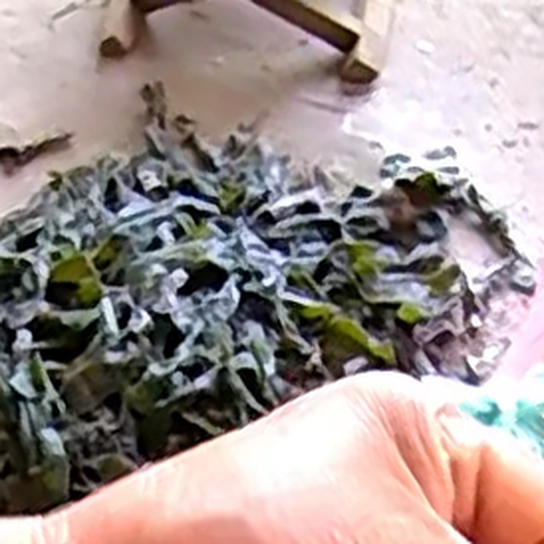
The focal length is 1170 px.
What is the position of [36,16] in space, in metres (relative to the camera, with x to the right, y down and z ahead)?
(-0.231, -0.250, 1.145)

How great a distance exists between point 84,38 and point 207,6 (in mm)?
121

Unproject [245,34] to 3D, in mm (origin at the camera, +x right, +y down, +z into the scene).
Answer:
(-26, -226, 1118)

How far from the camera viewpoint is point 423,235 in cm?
92.0

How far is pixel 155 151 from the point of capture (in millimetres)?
985

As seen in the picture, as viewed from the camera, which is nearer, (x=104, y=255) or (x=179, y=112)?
(x=104, y=255)

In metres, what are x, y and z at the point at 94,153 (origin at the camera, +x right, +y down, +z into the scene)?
(-0.150, -0.100, 0.989)

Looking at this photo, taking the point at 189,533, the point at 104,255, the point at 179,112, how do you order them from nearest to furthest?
the point at 189,533 → the point at 104,255 → the point at 179,112

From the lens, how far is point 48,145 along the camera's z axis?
100.2 centimetres

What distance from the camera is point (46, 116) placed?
1.035 m

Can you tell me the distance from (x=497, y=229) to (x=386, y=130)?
142mm

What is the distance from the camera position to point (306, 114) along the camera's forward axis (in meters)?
1.044

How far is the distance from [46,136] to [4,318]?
25.0 centimetres

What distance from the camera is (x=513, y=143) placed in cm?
102.4

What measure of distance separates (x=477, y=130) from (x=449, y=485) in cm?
84.4

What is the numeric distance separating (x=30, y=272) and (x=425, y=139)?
1.242 ft

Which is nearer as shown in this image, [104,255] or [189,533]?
[189,533]

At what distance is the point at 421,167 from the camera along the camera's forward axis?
3.157ft

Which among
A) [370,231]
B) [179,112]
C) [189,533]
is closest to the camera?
[189,533]

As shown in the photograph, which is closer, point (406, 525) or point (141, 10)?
point (406, 525)

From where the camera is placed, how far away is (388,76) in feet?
3.527

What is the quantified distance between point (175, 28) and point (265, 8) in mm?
92

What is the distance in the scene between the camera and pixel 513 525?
22.3 cm
